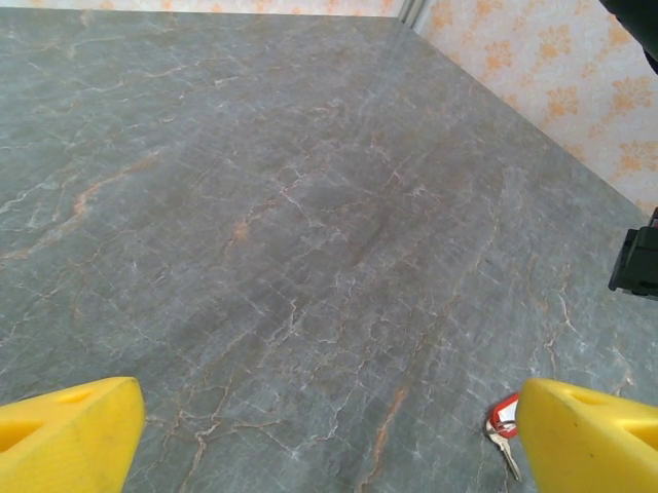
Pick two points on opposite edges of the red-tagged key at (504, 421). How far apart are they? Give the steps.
True size: about 2.4 cm
Opposite edges: (504, 401), (504, 437)
Apparent size = 437 - 401 = 36 px
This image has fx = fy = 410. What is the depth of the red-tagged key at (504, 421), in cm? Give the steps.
Distance from the camera = focal length * true size / apparent size = 410 * 2.4 / 36 = 27.3 cm
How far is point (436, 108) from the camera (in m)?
0.57
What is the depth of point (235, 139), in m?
0.39
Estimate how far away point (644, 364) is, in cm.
37.3
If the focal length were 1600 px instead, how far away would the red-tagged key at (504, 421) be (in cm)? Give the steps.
Distance from the camera = focal length * true size / apparent size = 1600 * 2.4 / 36 = 106.7 cm
